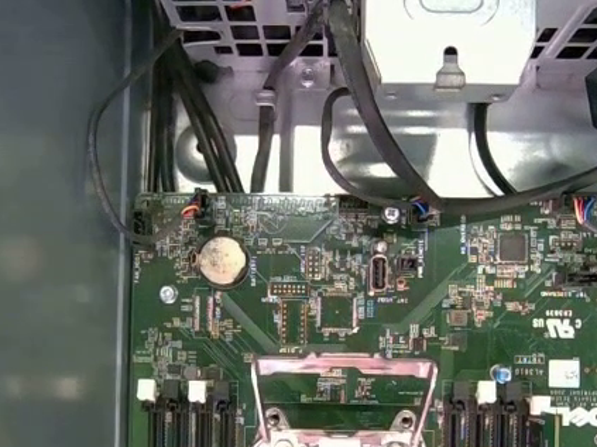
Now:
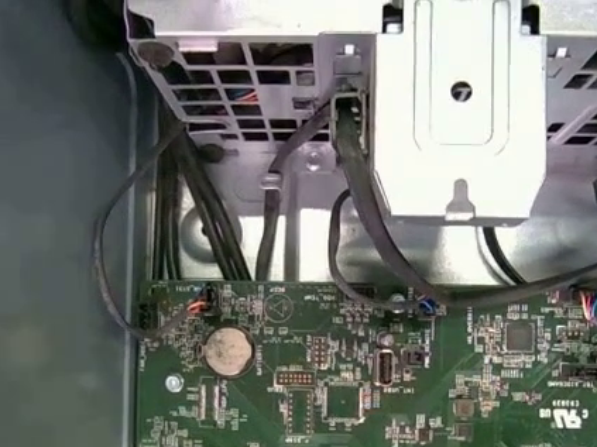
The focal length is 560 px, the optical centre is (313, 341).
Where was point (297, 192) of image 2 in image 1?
[291, 110]
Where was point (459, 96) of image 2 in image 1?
out of view
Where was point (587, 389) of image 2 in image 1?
[580, 299]
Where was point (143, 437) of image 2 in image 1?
[137, 349]
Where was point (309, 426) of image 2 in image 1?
[303, 336]
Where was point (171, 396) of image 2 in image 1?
[165, 308]
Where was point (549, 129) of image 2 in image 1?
[542, 34]
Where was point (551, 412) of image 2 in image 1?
[544, 322]
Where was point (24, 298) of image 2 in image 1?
[17, 163]
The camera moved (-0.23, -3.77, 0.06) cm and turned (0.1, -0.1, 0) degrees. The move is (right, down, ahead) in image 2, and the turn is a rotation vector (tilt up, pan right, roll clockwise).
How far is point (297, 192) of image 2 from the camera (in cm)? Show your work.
Same point in image 1: (291, 110)
Lens distortion: small
Corrected for the turn = (291, 110) rotated by (-0.1, 0.1, 0) degrees = (292, 111)
Parallax in y = 111 - 192 = -81 px
Pixels from centre = 111 - 341 = -230 px
Depth = (focal length * move down - pixels from centre * move ahead) / parallax = (560 * (-3.77) - (-230) * 0.06) / (-81) = (-2111.2 - (-13.8)) / (-81) = -2097.4 / (-81) = 25.9 cm
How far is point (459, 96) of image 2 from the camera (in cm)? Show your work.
Same point in image 1: out of view, so can't triangulate
Depth ~ 15.8 cm
